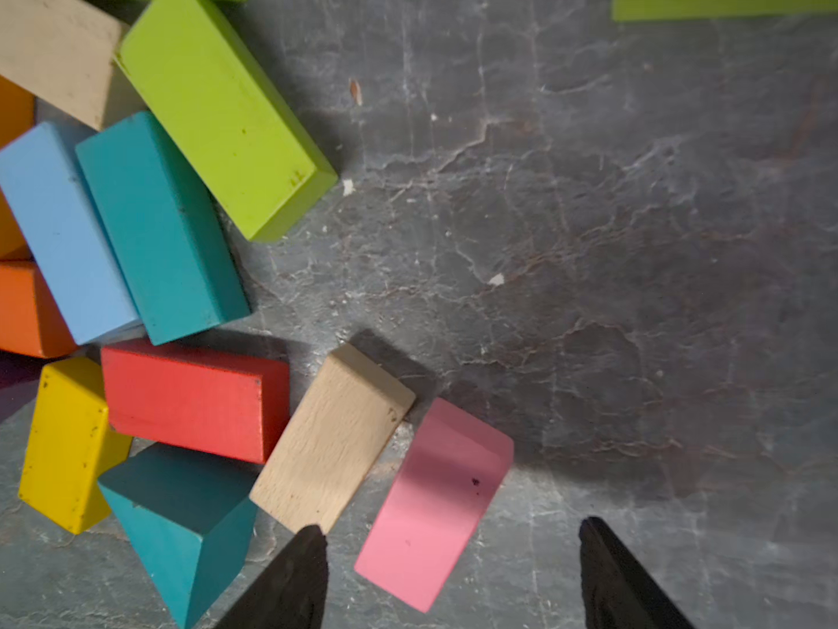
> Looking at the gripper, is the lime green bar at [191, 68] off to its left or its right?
Left.
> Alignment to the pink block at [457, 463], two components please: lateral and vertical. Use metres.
0.001 meters right and 0.006 meters up.
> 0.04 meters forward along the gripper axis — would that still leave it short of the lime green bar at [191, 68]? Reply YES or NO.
YES.
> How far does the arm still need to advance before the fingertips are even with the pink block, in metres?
About 0.024 meters.
